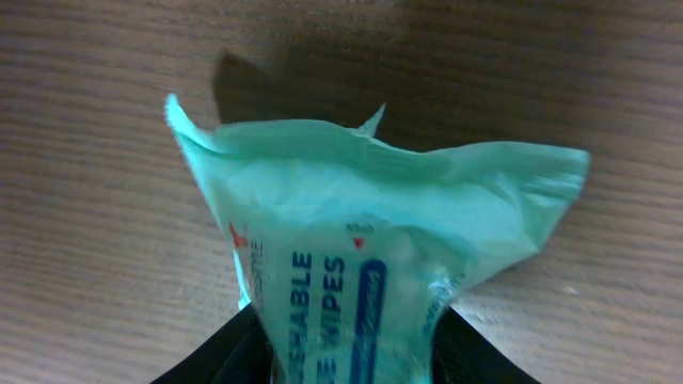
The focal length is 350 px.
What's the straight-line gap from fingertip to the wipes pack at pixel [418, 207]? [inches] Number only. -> 1.5
